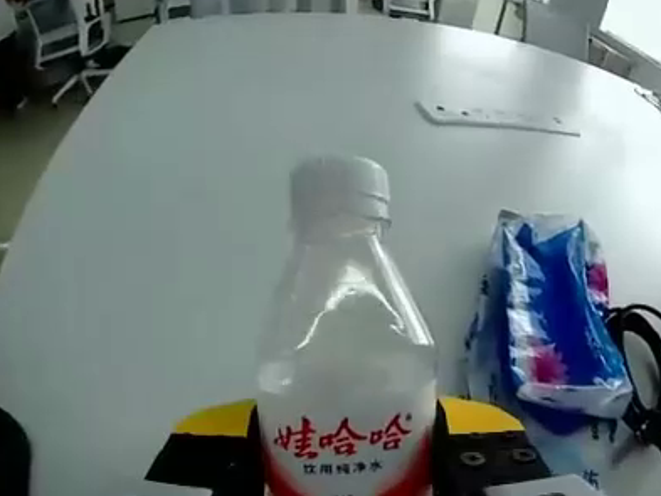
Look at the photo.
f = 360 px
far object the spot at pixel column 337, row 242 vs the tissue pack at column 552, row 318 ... the tissue pack at column 552, row 318
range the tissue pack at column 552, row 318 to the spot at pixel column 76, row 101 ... 291.8 cm
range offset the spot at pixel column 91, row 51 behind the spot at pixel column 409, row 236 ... 156.0 cm
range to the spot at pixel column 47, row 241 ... 22.6 cm
